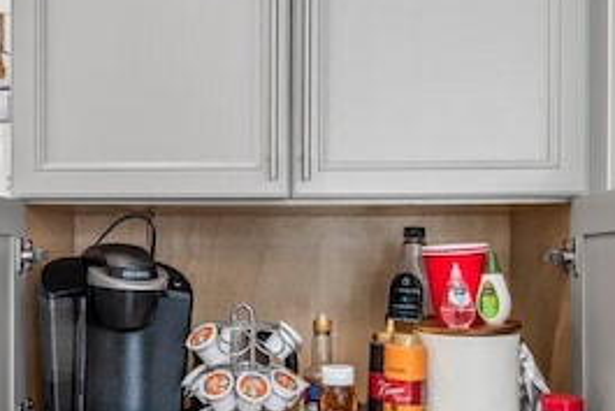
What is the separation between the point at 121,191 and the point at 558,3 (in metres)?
0.71

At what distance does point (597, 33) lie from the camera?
4.59 feet

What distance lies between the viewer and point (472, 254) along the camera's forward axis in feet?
4.54

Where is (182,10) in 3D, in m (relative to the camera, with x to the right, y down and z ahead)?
(-0.19, -0.29, 1.37)

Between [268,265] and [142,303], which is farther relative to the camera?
[268,265]

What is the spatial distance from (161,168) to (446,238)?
0.59 meters

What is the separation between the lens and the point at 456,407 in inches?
52.6

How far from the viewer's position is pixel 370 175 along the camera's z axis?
1.38m

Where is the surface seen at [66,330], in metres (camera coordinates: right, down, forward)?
(-0.37, 0.19, 1.32)

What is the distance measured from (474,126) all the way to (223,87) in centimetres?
38

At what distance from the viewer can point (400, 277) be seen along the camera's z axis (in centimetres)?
156

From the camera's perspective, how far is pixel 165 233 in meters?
1.67

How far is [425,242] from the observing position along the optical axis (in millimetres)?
1642

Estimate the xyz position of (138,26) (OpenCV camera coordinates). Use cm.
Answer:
(-26, -27, 136)

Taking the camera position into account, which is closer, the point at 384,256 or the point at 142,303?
the point at 142,303

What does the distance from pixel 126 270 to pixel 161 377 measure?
0.65 ft

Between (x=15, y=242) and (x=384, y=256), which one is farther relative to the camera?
(x=384, y=256)

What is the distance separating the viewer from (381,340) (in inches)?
55.5

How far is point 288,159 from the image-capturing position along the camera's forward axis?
1.37 meters

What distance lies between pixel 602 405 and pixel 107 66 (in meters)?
0.88

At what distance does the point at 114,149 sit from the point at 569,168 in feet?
2.24
